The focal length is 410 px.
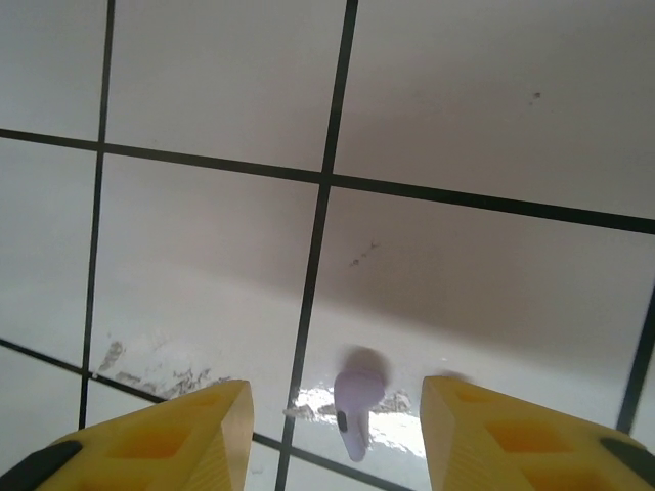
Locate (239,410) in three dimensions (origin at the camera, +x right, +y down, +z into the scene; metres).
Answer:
(-0.018, 0.033, 0.082)

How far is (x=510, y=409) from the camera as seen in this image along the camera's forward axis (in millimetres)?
72

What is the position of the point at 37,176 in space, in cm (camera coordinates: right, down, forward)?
(-13.0, -3.3, 18.0)

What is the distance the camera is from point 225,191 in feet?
0.49

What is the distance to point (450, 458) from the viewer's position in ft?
0.24

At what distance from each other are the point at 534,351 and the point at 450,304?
1.09 inches

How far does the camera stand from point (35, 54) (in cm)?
17.4

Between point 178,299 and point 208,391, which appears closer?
point 208,391

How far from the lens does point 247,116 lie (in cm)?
14.4

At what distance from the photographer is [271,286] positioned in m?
0.15

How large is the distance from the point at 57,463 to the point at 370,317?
0.310 ft

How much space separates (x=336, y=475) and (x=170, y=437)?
0.09 meters

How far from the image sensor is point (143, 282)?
165 mm

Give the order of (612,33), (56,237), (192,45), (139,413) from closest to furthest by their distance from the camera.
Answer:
(139,413)
(612,33)
(192,45)
(56,237)

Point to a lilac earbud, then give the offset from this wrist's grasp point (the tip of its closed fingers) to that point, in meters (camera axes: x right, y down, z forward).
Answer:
(355, 401), offset (0.008, 0.018, 0.046)

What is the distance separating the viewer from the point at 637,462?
5.6cm

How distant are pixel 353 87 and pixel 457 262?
0.07m

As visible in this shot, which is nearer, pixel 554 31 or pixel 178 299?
pixel 554 31
